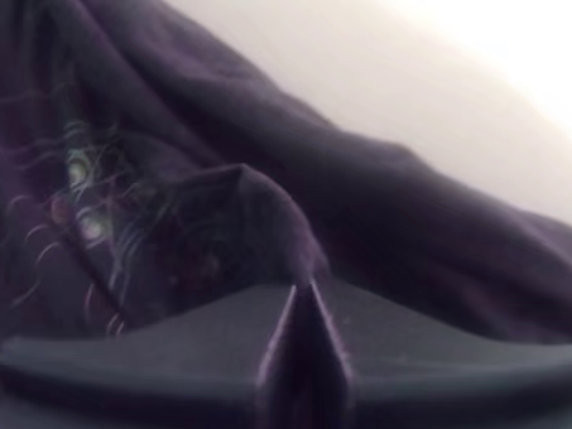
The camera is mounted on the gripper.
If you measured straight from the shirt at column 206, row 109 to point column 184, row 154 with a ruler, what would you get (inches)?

0.8 in

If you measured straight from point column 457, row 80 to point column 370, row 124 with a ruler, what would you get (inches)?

3.1 in

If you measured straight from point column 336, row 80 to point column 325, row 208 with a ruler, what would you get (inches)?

3.8 in

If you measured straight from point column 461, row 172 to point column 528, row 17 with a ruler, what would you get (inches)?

8.1 in

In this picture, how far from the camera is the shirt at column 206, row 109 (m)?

0.179 m

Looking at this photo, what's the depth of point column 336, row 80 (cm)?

23.3 cm

